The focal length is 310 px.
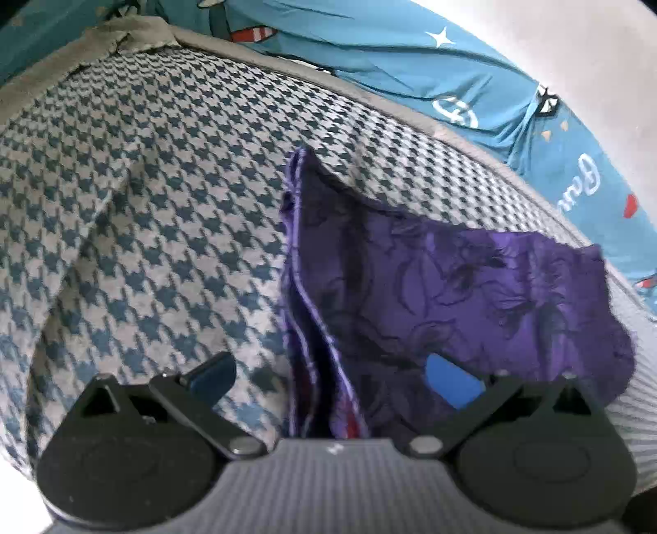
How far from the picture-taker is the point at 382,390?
178mm

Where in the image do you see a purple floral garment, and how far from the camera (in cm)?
(451, 279), 25.0 cm

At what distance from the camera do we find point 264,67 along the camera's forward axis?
338mm

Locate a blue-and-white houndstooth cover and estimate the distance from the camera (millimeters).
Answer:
(143, 205), 186 millimeters

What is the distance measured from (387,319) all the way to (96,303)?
7.52 inches

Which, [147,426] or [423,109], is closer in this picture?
[147,426]

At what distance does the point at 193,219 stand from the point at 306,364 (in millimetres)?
132

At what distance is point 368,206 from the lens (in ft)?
0.823

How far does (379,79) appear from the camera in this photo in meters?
0.382

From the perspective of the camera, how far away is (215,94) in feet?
0.902

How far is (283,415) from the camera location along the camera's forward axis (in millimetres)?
151

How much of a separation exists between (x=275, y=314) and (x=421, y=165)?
0.262 m

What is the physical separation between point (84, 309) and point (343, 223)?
18.7 cm

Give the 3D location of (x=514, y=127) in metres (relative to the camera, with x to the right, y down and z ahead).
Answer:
(0.282, -0.240, 0.387)

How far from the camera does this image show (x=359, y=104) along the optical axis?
1.229ft

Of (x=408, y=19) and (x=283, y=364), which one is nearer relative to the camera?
(x=283, y=364)

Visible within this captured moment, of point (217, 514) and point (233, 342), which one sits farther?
point (233, 342)

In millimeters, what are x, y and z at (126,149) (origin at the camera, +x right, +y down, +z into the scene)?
(-182, -110, 197)

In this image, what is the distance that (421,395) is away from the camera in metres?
0.184

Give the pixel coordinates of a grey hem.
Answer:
(122,37)
